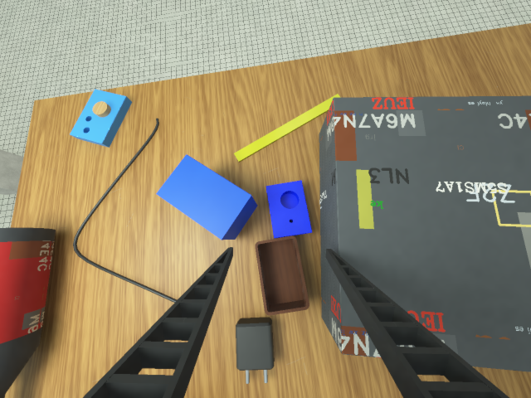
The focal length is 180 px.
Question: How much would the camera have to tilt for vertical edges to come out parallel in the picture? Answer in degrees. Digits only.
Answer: 77

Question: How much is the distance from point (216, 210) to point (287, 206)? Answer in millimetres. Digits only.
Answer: 91

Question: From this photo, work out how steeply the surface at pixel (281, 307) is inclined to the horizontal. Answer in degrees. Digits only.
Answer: 87

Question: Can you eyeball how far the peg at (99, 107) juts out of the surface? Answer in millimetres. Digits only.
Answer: 6

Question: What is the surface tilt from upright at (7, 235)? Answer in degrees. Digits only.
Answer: 40

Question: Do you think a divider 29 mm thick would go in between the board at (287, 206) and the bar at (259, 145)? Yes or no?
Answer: Yes.

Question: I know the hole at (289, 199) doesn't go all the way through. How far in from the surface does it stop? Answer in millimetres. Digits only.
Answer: 14

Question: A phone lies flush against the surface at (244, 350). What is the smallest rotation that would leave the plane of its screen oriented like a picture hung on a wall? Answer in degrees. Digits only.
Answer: 90

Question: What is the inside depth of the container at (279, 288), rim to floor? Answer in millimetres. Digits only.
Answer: 21

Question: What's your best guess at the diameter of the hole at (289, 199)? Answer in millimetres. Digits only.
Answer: 22

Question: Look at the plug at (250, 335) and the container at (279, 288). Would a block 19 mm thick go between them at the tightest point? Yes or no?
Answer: No.

